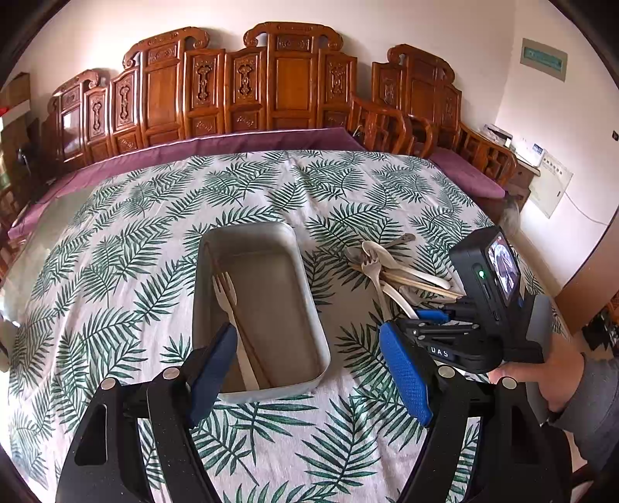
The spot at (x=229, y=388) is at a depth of 8 inches.
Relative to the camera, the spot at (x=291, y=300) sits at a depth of 12 inches.
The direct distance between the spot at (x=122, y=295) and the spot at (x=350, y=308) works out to 13 inches.
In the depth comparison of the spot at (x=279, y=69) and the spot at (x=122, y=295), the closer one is the spot at (x=122, y=295).
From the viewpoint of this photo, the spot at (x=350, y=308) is 12 inches away.
